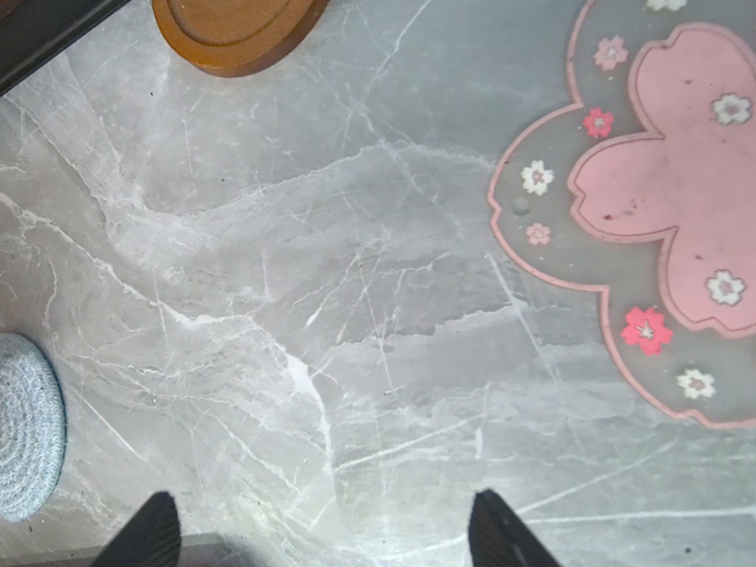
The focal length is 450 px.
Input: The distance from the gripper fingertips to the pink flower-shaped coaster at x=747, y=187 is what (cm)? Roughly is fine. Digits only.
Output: 17
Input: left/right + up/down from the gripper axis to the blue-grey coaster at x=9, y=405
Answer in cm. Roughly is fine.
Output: left by 19; down by 12
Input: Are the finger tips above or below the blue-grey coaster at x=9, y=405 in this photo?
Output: below
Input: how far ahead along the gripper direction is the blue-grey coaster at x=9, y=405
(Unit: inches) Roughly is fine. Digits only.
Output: 6
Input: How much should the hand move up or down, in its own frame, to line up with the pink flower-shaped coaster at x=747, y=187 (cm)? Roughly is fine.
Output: up by 4
